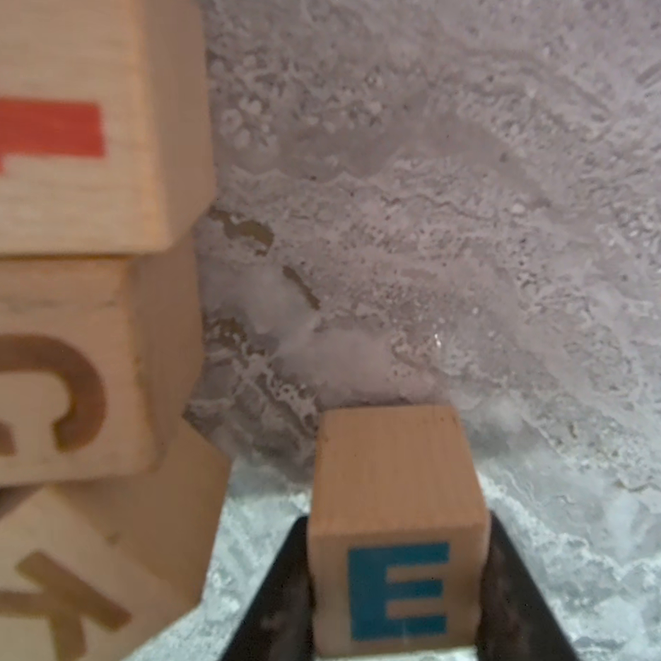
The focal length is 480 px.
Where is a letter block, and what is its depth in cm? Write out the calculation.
Position in the image: (397, 535)
Edges: (307, 534), (488, 526)
Size in the image = √((488 - 307)² + (534 - 526)²) = 181 px
Real size ≈ 2.9 cm
Distance from the camera = focal length × real size / size in the image = 480 × 2.9 / 181 = 7.7 cm
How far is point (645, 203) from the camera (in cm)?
9.8
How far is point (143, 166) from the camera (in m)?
0.053
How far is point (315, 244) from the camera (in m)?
0.090
